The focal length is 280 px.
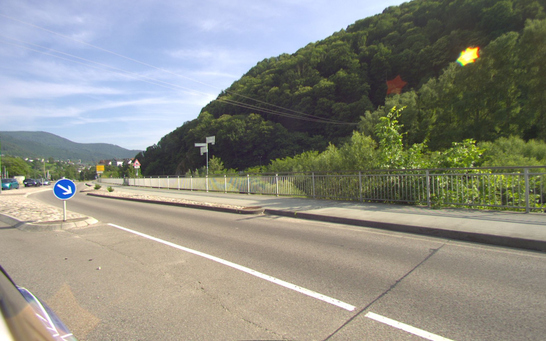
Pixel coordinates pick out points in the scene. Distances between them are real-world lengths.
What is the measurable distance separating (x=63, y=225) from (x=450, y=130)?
64.5m

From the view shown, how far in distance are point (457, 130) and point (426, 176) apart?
55.2m

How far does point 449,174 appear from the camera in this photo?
1017 centimetres

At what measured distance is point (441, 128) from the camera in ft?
206

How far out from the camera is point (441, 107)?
62178 millimetres

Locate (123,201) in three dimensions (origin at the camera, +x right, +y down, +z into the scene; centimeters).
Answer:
(-856, 184, 1672)

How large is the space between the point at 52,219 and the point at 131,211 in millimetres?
2989

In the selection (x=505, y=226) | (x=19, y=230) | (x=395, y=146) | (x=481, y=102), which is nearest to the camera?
(x=505, y=226)

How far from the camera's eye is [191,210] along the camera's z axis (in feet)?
37.2

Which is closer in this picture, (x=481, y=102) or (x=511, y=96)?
(x=481, y=102)

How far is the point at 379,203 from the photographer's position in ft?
30.9

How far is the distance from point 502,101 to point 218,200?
7150 cm

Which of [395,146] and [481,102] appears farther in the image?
[481,102]

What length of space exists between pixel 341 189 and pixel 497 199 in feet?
16.3

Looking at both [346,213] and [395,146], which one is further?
[395,146]

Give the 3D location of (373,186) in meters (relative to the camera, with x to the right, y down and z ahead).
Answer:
(4.15, 0.65, 11.20)

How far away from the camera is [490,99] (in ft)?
178

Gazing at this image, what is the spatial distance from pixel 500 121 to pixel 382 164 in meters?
67.0

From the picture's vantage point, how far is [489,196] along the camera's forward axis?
8.58 m

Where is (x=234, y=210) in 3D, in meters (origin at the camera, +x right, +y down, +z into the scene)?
(-1.29, 1.50, 10.70)

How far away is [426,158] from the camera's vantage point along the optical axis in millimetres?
10770

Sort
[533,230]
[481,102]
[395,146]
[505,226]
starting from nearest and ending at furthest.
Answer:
[533,230] → [505,226] → [395,146] → [481,102]

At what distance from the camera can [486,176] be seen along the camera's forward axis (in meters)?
8.64
